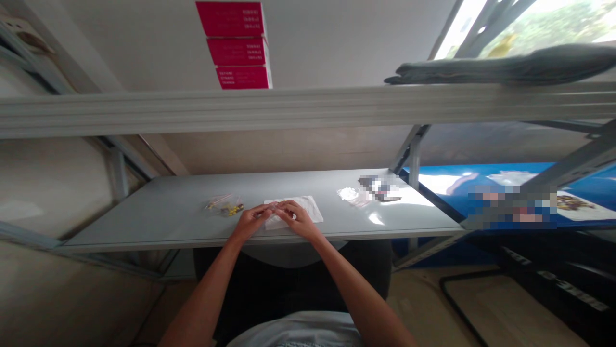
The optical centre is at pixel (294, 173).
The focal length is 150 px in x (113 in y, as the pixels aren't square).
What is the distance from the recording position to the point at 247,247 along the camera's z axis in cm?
53.9

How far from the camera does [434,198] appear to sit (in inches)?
21.27

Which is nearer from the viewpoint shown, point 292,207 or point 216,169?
point 292,207

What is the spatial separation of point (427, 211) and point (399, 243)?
1.091 ft

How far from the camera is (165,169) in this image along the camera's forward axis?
2.638 ft

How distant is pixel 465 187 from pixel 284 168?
0.851 metres

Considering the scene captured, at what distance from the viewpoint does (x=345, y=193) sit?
22.56 inches

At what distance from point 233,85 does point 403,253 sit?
39.98 inches

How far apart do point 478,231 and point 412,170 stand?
0.988 ft

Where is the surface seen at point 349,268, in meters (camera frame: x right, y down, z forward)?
(0.116, 0.265, 0.324)

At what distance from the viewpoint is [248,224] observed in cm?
38.7

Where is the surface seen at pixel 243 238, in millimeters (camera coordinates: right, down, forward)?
(-123, 209, 377)

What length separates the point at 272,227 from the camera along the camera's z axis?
1.462ft

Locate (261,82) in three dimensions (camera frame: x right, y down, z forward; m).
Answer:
(-0.071, -0.271, 0.340)

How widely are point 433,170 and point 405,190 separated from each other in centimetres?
33.0

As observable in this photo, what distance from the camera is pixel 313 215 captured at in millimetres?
481

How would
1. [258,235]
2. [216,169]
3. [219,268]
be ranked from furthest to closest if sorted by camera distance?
[216,169] > [258,235] > [219,268]

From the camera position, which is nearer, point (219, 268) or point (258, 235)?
point (219, 268)

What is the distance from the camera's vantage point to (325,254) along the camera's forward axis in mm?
345

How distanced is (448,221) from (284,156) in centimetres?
79.8

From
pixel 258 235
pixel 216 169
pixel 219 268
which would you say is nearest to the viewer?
pixel 219 268

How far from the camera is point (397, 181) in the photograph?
0.632 m
